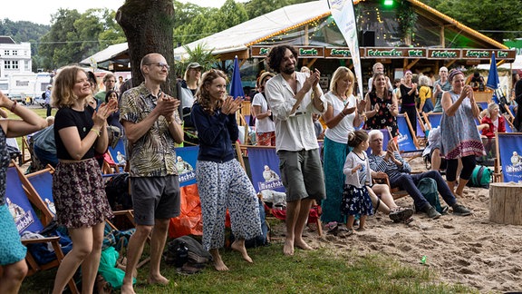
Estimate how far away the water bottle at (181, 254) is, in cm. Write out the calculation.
Edges: (180, 238), (180, 267)
True size ≈ 25.1 cm
Apparent size = 267 - 238 = 29 px
Focal length ≈ 630 px
Distance = focal length · true size / apparent size = 630 · 25.1 / 29 = 545.3 cm
